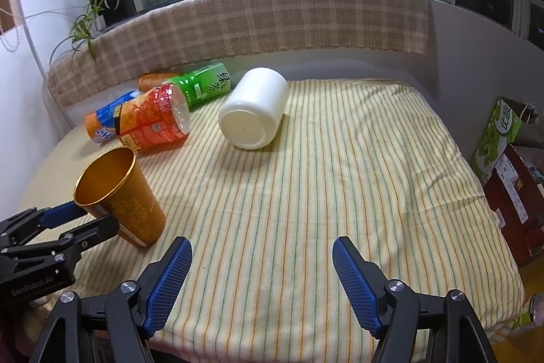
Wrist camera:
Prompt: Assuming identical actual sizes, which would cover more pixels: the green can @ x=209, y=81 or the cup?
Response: The cup

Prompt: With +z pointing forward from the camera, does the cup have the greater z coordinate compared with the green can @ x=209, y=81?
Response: No

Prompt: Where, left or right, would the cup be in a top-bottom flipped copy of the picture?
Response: Left

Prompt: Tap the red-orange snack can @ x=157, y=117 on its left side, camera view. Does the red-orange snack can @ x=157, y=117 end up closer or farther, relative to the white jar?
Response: Closer

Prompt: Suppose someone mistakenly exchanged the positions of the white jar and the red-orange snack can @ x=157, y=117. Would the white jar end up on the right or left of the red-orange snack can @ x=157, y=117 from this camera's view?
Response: Left

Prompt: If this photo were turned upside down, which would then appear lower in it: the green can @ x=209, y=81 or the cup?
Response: The green can

